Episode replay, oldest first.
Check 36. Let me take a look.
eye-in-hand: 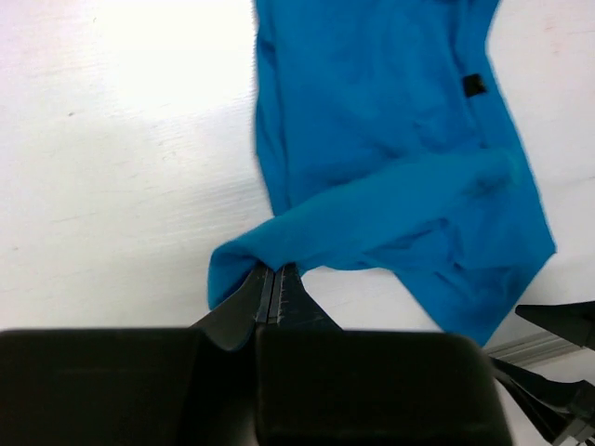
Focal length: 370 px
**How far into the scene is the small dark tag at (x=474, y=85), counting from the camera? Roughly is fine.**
Close to 299 millimetres.

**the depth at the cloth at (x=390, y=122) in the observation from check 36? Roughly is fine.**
Approximately 299 millimetres.

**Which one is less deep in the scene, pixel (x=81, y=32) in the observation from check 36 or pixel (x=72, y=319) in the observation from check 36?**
Pixel (x=81, y=32) in the observation from check 36, it seems.

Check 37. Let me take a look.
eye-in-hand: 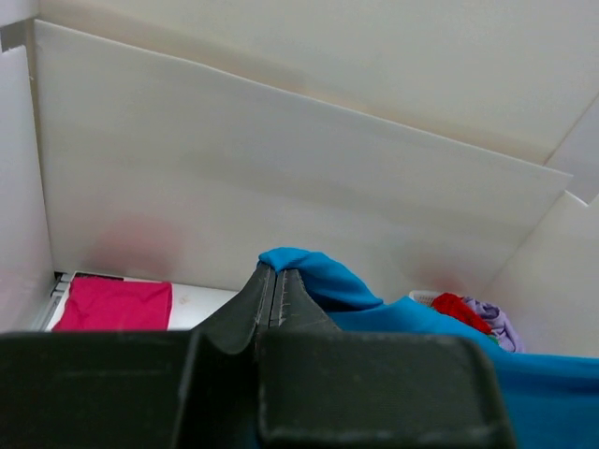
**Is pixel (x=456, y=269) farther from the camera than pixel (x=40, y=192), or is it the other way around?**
Pixel (x=456, y=269) is more distant.

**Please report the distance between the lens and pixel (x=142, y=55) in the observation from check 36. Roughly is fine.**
About 258 millimetres.

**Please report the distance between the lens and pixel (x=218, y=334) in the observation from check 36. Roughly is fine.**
The depth is 75 millimetres.

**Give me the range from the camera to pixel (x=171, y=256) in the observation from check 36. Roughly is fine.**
Estimated at 294 millimetres.

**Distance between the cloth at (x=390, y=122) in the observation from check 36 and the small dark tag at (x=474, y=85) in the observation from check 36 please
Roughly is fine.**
~76 millimetres

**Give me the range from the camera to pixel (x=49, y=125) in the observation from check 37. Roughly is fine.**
Around 690 millimetres.

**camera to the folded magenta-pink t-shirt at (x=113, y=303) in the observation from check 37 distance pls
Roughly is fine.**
Roughly 808 millimetres from the viewpoint.

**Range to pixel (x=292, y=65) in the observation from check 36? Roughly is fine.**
I'd say 275 millimetres.

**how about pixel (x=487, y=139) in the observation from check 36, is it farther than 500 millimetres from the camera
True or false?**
False

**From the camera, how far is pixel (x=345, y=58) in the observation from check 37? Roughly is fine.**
About 698 millimetres from the camera.

